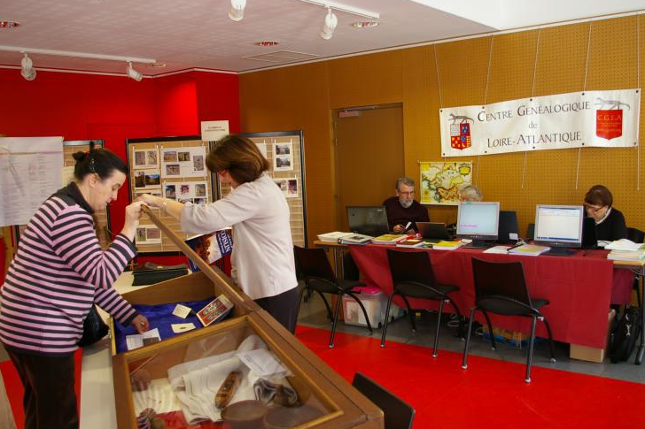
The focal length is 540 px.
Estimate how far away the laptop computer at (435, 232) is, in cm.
521.9
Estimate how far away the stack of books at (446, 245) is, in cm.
484.8
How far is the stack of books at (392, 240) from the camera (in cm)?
529.7
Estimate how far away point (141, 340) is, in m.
2.180
